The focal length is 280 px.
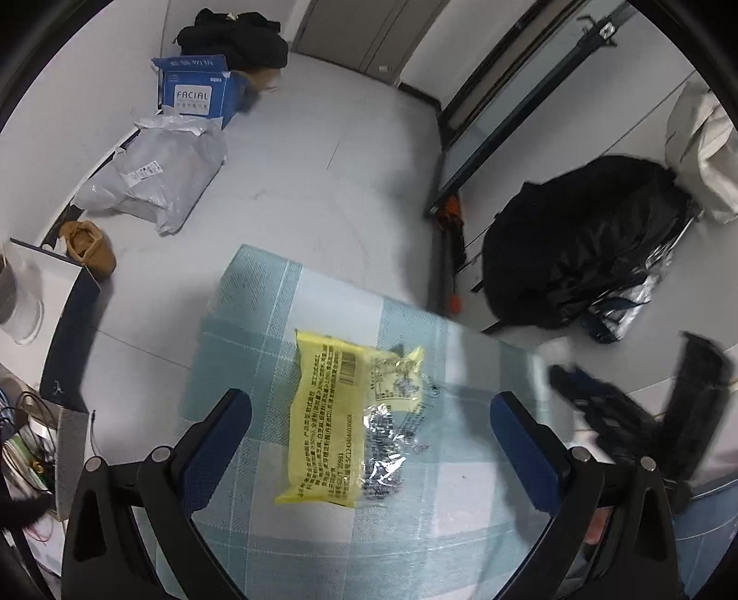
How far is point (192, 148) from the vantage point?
1.884 ft

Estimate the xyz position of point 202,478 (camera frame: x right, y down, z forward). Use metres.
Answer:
(-0.049, 0.049, 0.064)

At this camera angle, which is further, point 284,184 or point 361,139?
point 361,139

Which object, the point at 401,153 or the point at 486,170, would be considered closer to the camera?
the point at 486,170

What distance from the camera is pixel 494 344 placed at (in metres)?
0.29

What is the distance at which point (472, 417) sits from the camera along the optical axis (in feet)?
0.80

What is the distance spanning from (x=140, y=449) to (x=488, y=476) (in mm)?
624

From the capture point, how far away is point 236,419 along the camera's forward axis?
92 millimetres

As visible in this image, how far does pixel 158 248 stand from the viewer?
1.852 ft

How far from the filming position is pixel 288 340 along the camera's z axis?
7.91 inches

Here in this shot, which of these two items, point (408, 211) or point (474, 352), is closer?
point (474, 352)

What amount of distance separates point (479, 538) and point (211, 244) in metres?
0.78

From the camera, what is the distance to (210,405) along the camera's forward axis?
0.524 feet

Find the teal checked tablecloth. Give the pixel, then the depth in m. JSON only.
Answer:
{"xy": [258, 296], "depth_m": 0.203}

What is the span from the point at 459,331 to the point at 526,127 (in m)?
0.90

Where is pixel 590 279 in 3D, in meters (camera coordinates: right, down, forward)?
(0.367, -0.059, 0.361)

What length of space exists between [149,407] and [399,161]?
1268 millimetres

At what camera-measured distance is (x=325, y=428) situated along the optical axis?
16.5 centimetres
